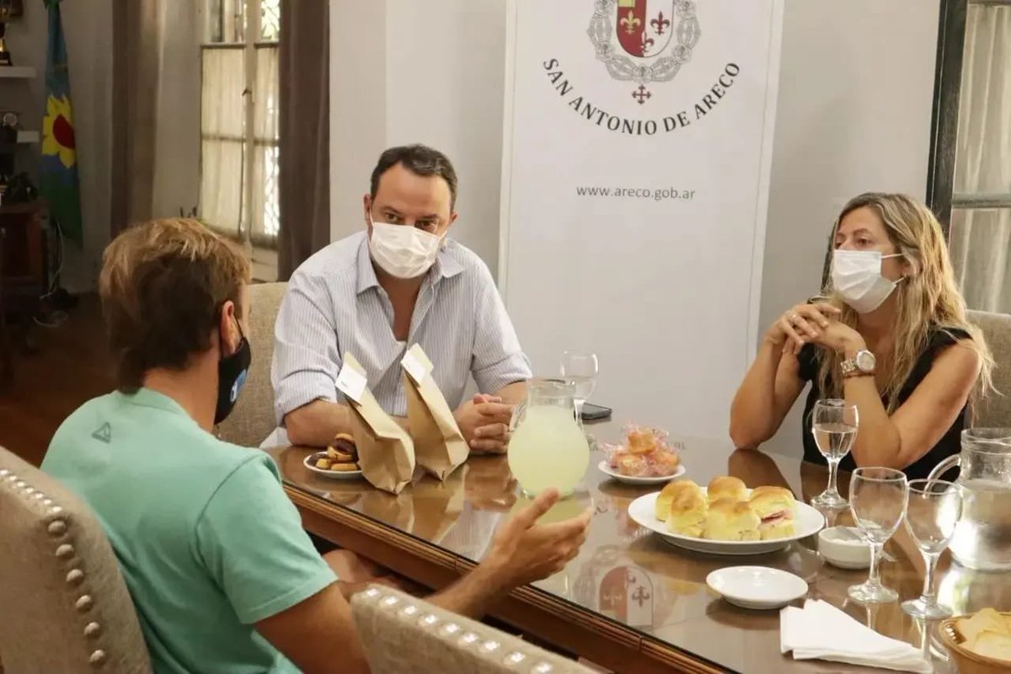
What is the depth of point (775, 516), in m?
1.605
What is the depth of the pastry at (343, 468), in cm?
193.8
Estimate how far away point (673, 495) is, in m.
1.633
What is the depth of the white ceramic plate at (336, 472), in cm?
192.0
